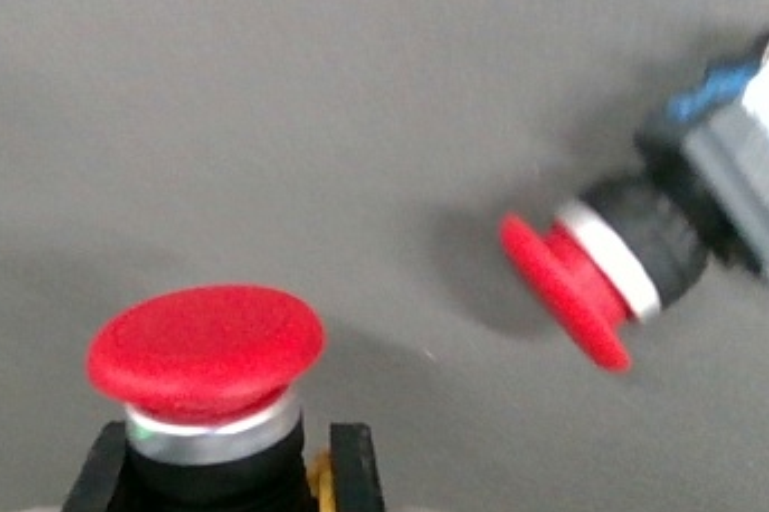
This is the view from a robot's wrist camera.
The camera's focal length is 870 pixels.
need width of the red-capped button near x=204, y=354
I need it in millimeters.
39 millimeters
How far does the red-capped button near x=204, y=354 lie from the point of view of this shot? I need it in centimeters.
14.3 centimeters
